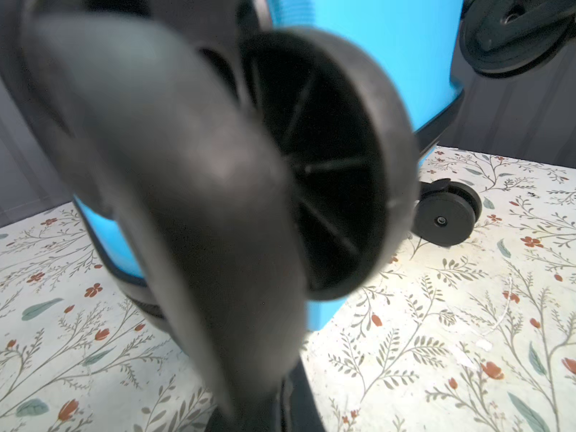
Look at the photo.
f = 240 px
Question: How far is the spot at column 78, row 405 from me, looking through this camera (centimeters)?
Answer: Around 16.5 centimeters.

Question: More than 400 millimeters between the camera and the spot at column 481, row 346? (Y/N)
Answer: N

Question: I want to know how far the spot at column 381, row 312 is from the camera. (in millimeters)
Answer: About 217 millimeters.

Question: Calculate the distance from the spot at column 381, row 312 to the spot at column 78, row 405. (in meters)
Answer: ~0.240 meters

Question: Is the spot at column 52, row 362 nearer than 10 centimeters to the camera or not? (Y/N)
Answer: N

